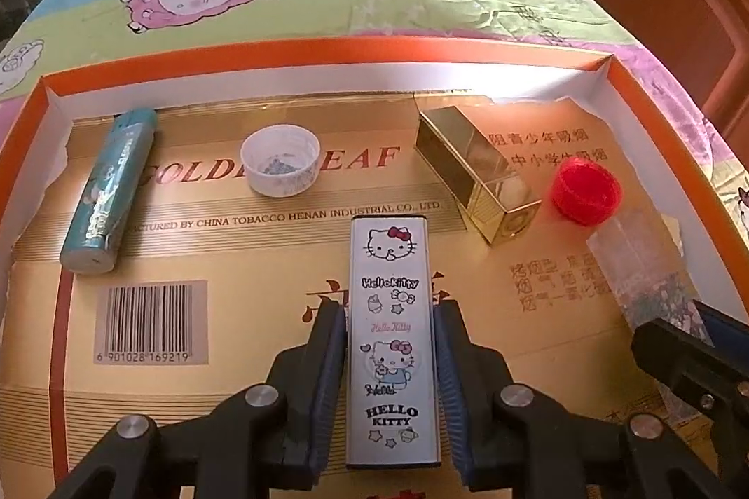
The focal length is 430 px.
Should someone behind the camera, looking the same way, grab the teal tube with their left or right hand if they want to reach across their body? right
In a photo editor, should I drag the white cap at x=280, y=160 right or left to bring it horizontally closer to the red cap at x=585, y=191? right
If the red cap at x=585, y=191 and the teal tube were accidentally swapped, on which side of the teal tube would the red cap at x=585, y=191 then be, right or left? left
